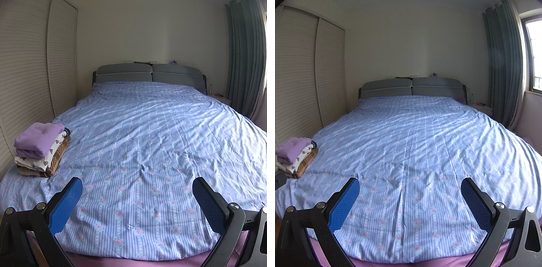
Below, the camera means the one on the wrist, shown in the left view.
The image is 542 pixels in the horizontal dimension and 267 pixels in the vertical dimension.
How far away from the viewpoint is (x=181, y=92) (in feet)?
5.065

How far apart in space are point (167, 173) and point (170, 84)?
1.592 m

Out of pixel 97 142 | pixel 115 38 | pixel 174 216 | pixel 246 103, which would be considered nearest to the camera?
pixel 174 216

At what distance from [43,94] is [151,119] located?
1438mm

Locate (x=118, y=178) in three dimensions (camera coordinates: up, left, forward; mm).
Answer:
(-150, 49, 425)

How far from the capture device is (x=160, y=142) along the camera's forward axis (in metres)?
0.595

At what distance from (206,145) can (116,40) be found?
230.1 centimetres

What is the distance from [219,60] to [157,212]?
2.780 metres

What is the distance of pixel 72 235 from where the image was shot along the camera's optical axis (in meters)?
0.237

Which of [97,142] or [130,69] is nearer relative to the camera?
[97,142]

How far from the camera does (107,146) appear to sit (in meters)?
0.568

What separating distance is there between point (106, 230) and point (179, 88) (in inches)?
68.39

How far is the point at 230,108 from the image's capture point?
1.216 metres

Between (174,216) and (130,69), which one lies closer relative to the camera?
(174,216)

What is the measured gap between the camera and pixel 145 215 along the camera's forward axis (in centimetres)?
31.2

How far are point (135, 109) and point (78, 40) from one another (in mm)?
2122

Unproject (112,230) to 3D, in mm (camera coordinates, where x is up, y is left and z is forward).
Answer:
(-243, 55, 268)

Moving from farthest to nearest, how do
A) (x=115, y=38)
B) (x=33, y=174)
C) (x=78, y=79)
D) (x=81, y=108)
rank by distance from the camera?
(x=78, y=79) > (x=115, y=38) > (x=81, y=108) > (x=33, y=174)

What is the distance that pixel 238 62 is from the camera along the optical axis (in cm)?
149.1

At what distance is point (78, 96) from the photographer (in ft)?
7.877

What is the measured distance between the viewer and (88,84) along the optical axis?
7.599 feet

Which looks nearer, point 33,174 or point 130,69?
point 33,174

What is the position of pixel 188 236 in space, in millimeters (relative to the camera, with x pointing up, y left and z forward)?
(-265, -142, 248)
